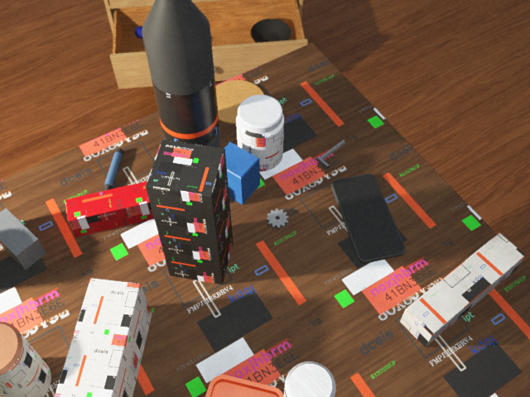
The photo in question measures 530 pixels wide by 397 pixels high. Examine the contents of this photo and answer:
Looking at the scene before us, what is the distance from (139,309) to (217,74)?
1.432 m

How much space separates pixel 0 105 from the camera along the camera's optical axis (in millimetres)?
2306

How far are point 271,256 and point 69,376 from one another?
0.318 m

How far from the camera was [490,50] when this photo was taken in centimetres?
245.8

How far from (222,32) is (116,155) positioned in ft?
4.526

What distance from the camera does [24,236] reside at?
87.4 centimetres

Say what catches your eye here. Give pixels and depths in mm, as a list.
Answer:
- hex key (329, 153): 998 mm
- block (19, 241): 871 mm

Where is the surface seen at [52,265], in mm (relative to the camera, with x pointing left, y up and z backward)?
(297, -93, -895)

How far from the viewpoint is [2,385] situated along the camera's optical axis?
707 millimetres

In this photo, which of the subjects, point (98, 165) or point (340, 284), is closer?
point (340, 284)

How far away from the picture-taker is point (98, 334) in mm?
738

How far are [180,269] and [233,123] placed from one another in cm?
28.6

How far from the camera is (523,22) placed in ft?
8.356

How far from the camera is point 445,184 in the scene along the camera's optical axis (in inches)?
38.26

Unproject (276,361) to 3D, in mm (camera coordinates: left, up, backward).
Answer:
(-14, -208, -817)

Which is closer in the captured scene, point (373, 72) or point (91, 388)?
point (91, 388)

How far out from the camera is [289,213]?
94.2cm

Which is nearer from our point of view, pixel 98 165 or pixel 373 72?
pixel 98 165
